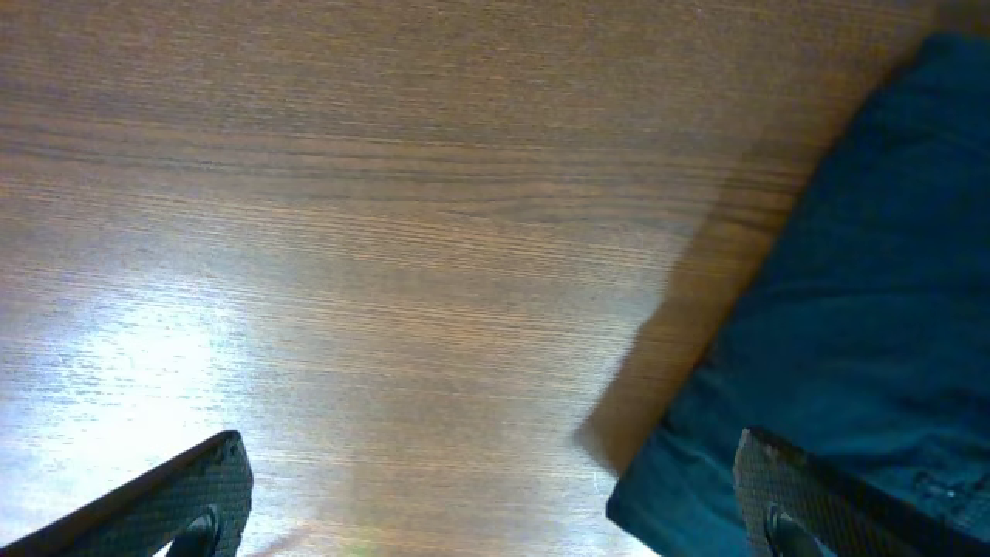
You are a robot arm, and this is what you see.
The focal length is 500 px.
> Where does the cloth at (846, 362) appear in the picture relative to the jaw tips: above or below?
above
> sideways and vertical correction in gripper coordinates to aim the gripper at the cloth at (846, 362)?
right 15.8 centimeters, down 5.9 centimeters
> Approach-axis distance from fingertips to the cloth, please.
roughly 11.3 centimeters
